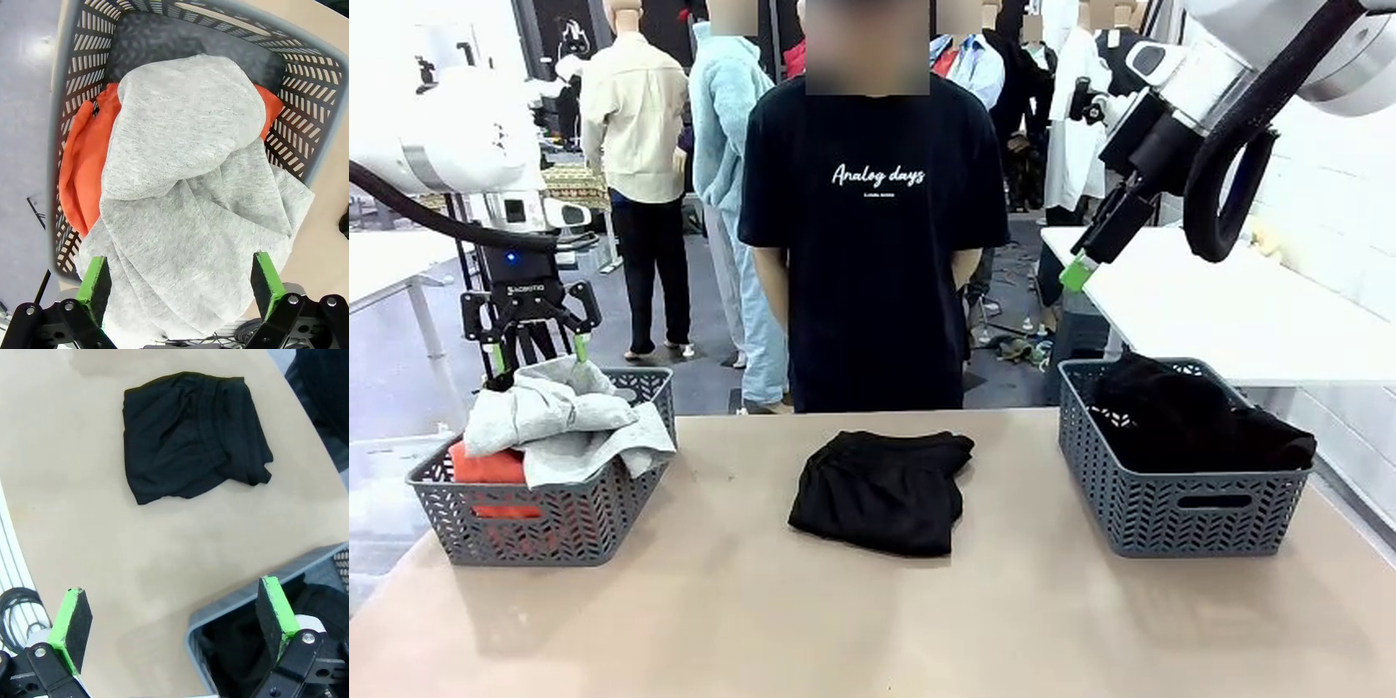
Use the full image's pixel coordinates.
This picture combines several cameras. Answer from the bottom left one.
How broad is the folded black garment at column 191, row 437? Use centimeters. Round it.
24 cm wide.
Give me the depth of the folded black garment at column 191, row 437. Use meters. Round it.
That's 0.48 m.
